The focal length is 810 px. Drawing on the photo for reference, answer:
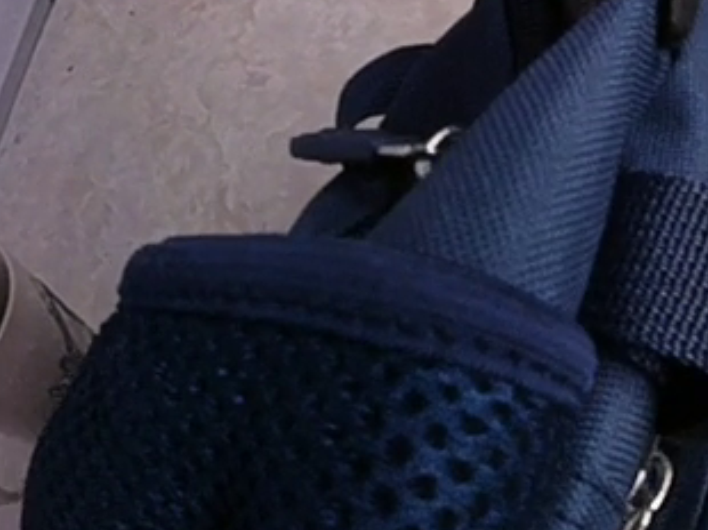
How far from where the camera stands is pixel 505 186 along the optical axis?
81mm

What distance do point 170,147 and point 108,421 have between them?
1.685 ft

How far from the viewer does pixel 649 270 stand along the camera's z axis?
0.289 feet

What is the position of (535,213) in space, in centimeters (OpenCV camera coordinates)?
(1.8, -0.5, 8.1)

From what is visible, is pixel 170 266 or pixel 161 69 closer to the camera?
pixel 170 266

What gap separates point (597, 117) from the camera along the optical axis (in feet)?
0.28

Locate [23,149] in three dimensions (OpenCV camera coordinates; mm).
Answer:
(-270, -96, 621)

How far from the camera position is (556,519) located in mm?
78

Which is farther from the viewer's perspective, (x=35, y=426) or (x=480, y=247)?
(x=35, y=426)

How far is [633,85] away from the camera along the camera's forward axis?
9.1 centimetres

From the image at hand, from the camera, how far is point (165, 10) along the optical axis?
65.4 centimetres

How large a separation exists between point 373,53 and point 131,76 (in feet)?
0.66

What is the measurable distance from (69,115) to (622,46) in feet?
1.99

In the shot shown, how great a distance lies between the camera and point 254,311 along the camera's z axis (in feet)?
0.25

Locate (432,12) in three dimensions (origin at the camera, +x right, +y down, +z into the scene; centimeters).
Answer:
(5.7, -18.2, 56.4)

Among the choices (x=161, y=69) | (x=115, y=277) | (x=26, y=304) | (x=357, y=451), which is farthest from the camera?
(x=161, y=69)

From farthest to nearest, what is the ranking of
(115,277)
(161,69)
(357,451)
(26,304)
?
(161,69) → (115,277) → (26,304) → (357,451)

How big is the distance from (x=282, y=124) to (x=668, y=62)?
466 mm

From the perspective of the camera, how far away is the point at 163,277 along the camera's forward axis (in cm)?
8.0

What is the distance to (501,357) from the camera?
71 mm

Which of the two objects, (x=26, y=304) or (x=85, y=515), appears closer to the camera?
(x=85, y=515)
